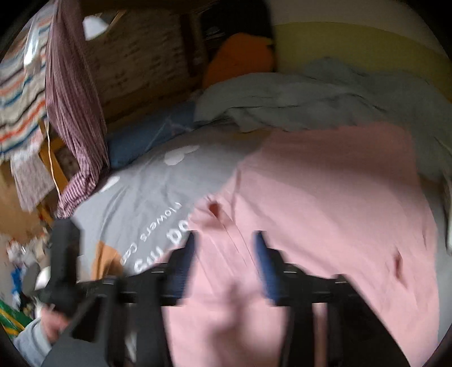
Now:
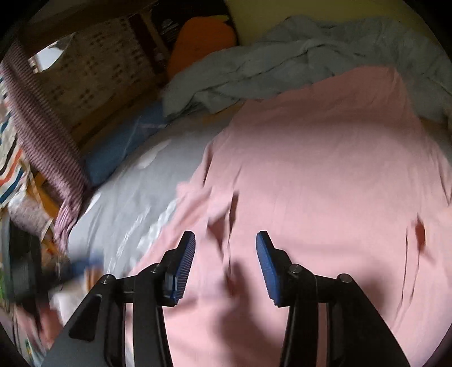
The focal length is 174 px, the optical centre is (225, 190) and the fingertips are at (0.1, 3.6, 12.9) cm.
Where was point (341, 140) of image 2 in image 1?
[349, 181]
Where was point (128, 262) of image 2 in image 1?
[153, 250]
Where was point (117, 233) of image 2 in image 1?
[142, 219]
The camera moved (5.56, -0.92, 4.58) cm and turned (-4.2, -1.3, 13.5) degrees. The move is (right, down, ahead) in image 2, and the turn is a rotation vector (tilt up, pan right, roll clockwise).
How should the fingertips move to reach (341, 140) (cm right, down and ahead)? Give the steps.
In image 1: (349, 181)
Lens distortion: too large to triangulate
Depth by eye ≈ 21.7 cm
Right of the camera ≈ 18.0 cm
Down from the camera ≈ -7.7 cm
From the fingertips = (right, down, depth) - fingertips = (18.0, -7.7, 21.7) - (0.1, 3.6, 12.9) = (17.9, -11.3, 8.8) cm
If I closed now, would that point be between the fingertips? no
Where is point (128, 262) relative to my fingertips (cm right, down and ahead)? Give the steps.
In image 1: (153, 250)
Lens distortion: too large to triangulate
Depth by eye ≈ 20.5 cm
Right of the camera ≈ -13.9 cm
Down from the camera ≈ 10.3 cm
From the fingertips = (right, down, depth) - fingertips = (-13.9, 10.3, 20.5) - (0.1, 3.6, 12.9) = (-14.0, 6.7, 7.6) cm
If I closed now, would that point be between the fingertips? no
